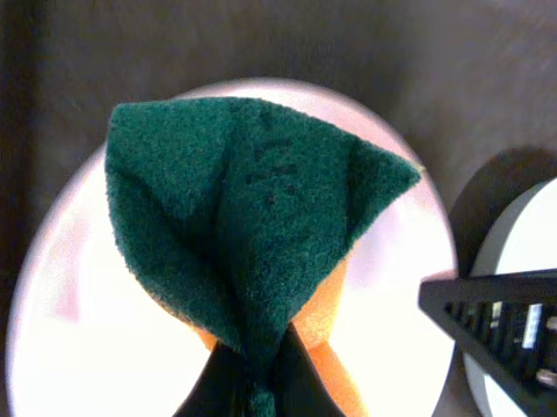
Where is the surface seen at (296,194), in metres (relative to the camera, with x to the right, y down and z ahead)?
(0.004, -0.003, 0.091)

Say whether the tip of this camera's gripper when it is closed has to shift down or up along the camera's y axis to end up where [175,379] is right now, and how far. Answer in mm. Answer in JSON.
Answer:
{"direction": "down", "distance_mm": 37}

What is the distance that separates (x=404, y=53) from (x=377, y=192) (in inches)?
6.24

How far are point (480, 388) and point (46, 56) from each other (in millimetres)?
275

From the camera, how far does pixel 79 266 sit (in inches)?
5.08

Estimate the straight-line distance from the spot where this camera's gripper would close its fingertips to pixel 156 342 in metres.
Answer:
0.07

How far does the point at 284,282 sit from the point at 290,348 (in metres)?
0.01

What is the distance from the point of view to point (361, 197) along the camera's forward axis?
88 mm

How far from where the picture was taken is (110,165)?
0.290ft

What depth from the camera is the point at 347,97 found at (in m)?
0.19

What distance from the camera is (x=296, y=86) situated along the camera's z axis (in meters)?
0.17

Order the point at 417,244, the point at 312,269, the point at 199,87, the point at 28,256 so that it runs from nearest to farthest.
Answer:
the point at 312,269
the point at 28,256
the point at 199,87
the point at 417,244

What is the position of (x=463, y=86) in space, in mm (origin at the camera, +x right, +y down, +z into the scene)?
(112, -74, 231)

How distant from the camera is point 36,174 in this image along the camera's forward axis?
0.13 m

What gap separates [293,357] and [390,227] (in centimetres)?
13.1

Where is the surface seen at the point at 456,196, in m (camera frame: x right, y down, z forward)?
(0.106, -0.007, 0.228)

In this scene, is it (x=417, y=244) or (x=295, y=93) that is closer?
(x=295, y=93)

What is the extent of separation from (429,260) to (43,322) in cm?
17.7

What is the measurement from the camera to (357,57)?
197 mm

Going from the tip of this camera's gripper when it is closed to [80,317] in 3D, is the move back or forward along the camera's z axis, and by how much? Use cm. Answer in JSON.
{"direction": "forward", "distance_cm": 3.6}

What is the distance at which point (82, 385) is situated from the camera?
0.13 meters

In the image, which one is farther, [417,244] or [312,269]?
[417,244]

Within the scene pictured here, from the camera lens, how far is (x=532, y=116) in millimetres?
261

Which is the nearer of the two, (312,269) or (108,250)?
(312,269)

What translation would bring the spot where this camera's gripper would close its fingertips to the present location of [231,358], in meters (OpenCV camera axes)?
(-0.004, -0.004, -0.019)

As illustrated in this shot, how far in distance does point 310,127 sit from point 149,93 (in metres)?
0.09

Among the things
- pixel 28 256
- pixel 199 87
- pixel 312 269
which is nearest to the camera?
pixel 312 269
